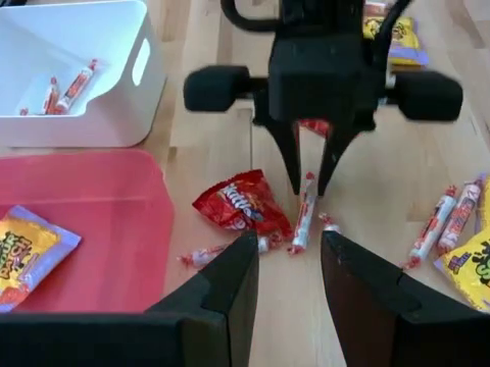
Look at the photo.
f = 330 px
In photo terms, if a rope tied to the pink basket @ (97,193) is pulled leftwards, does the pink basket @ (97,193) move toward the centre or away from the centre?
away from the centre
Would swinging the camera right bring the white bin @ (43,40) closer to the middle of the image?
no
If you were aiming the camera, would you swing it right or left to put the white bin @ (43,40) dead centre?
left
